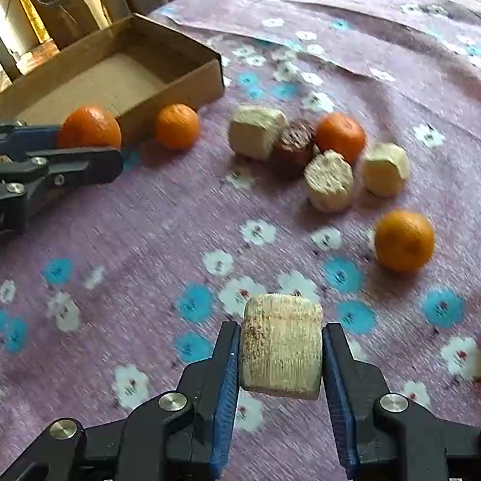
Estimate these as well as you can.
(1) How about the pale sugarcane chunk at [281, 338], does it exceed 10 millimetres across? (Y/N)
Solution: Y.
(2) Say the depth of the purple cloth.
Solution: 196 millimetres.
